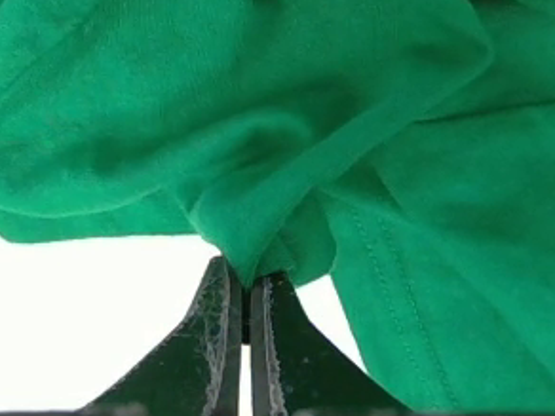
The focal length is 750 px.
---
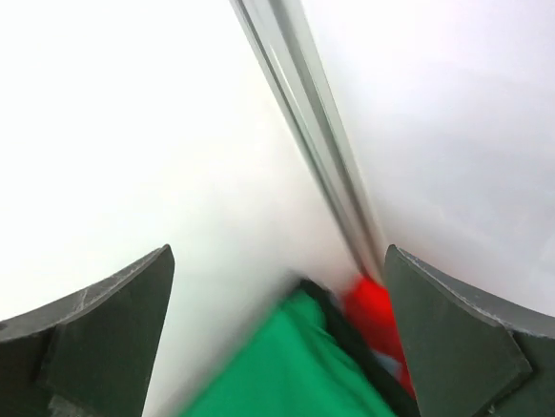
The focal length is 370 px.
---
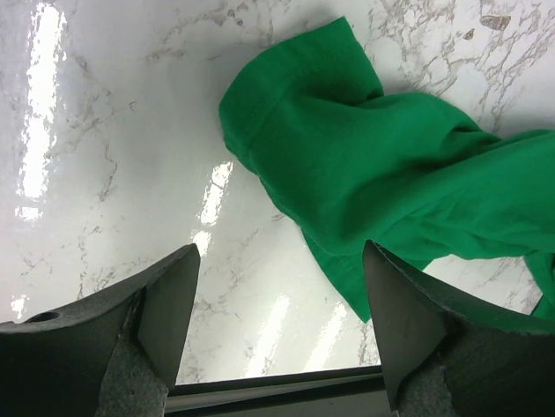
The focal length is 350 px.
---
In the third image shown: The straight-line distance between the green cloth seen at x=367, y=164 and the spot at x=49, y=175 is 15 centimeters.
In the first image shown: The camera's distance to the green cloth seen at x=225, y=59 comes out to 16 centimeters.
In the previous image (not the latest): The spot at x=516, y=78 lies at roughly 15 centimeters from the camera.
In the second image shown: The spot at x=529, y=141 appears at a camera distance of 17 centimeters.
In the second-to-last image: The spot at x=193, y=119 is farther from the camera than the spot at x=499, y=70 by 8 centimeters.
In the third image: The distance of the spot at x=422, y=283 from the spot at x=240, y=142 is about 11 centimeters.
